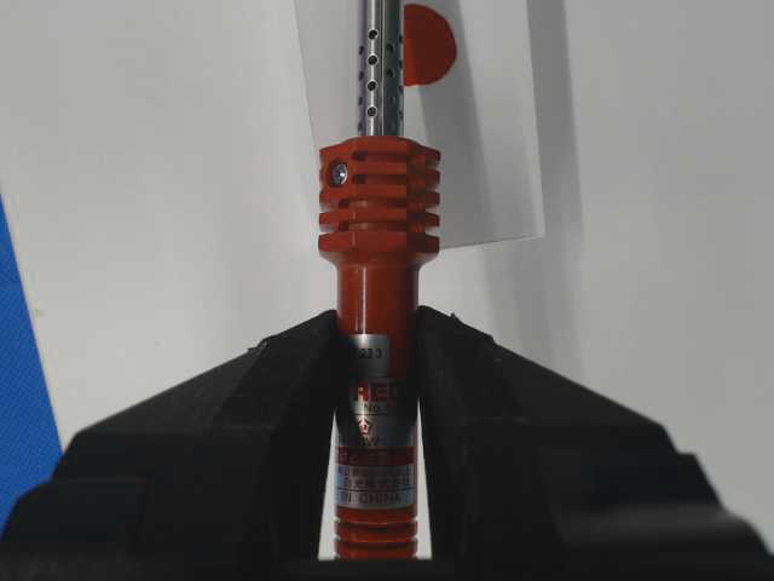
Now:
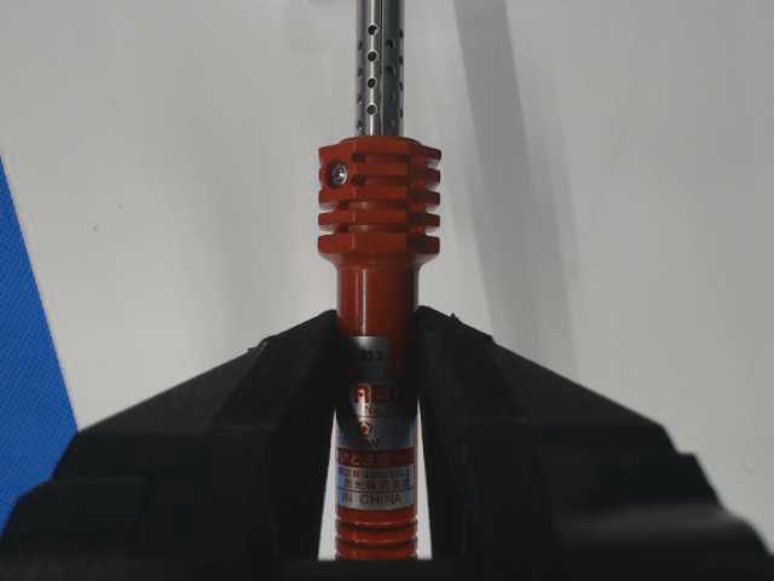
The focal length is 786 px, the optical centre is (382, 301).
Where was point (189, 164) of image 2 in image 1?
hidden
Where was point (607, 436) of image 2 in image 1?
on the gripper
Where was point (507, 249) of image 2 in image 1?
hidden
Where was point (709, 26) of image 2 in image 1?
[714, 269]
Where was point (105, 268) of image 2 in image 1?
hidden
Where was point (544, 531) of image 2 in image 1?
on the gripper
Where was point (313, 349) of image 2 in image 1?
on the gripper
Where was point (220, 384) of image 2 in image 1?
on the gripper
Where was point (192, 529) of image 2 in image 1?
on the gripper
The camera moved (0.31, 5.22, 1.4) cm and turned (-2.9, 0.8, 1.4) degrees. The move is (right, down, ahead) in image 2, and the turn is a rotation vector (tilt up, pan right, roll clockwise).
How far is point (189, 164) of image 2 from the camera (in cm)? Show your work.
Same point in image 1: hidden, so can't triangulate
Estimated depth ~ 21.4 cm
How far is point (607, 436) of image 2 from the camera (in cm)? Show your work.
Same point in image 1: it moves with the camera, so can't triangulate
Estimated depth ~ 8.4 cm
